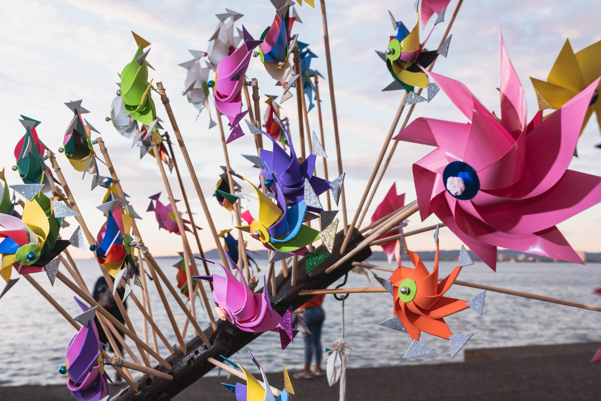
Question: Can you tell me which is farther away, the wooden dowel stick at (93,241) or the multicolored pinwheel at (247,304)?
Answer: wooden dowel stick

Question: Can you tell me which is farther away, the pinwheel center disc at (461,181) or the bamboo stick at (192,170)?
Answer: bamboo stick

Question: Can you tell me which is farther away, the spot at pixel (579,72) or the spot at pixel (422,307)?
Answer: spot at pixel (422,307)

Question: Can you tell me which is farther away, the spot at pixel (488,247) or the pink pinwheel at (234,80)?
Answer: pink pinwheel at (234,80)

